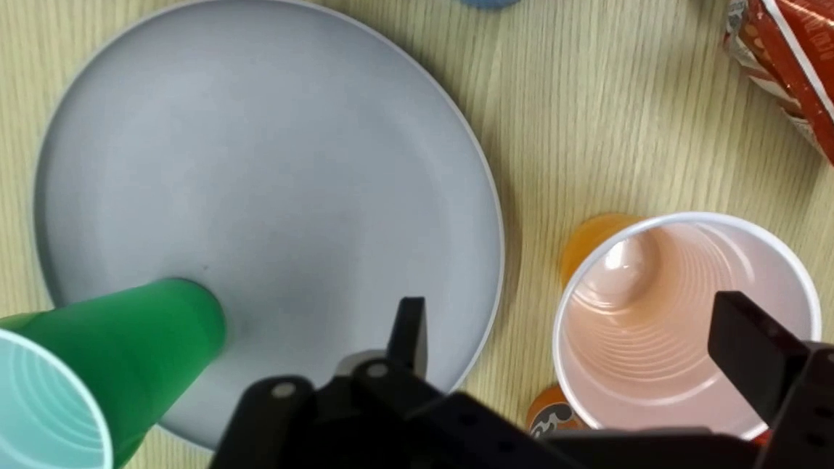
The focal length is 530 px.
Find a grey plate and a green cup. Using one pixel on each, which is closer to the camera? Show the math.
Grey plate: at (276, 160), depth ≈ 30.0 cm
Green cup: at (156, 329), depth ≈ 25.5 cm
Depths: 25.5 < 30.0
Closer: green cup
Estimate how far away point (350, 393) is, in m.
0.11
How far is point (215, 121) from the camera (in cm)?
29.7
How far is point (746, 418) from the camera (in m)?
0.21
